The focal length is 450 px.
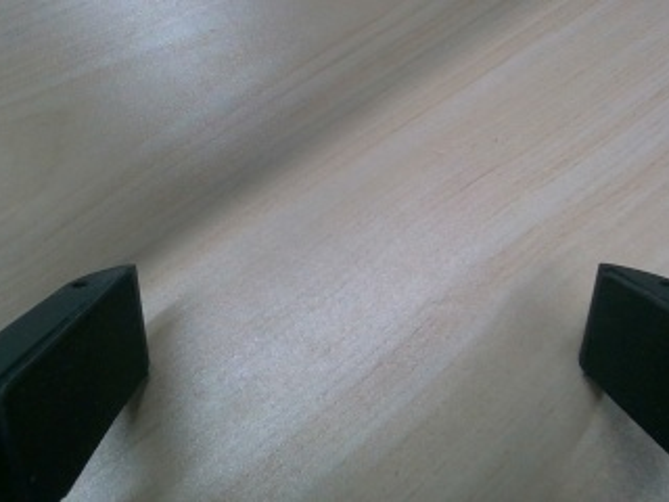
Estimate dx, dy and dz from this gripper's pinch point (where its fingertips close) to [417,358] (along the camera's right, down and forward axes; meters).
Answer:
(0.016, 0.022, 0.007)

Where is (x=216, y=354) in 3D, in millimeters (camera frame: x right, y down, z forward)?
(-31, 27, 117)

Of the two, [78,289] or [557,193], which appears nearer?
[78,289]

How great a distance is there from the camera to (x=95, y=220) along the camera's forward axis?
0.433 feet

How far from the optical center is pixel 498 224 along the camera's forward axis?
13.8 centimetres

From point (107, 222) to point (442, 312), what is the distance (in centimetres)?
10.1

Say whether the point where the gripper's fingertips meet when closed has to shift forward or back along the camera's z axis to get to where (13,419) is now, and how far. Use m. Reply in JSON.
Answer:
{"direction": "back", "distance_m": 0.056}

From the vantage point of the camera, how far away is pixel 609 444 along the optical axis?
104 mm

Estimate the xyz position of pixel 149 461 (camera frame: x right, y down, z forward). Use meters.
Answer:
(-0.037, 0.042, 0.089)

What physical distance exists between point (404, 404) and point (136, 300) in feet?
0.226

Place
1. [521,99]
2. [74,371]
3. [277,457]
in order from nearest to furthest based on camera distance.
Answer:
[74,371] → [277,457] → [521,99]

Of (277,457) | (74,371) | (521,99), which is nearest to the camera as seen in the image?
(74,371)

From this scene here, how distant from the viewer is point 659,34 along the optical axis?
7.01 inches

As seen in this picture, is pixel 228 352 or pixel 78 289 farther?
pixel 228 352

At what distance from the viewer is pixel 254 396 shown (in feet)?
0.371

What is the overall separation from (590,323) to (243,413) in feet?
0.265

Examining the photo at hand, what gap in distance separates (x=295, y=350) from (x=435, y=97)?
99 mm

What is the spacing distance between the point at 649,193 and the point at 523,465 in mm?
94

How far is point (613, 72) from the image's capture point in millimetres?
167

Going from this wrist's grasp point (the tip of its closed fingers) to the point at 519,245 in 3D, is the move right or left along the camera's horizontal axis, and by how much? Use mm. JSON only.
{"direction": "right", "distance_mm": 48}

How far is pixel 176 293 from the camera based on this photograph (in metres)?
0.124

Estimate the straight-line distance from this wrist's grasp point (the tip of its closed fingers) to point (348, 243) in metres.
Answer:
0.022

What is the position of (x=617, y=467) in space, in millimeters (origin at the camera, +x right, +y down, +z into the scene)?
(62, 48, 102)

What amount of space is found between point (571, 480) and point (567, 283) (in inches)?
2.01

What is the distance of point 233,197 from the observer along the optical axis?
0.452 ft

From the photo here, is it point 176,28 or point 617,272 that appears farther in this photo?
point 176,28

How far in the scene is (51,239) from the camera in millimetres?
129
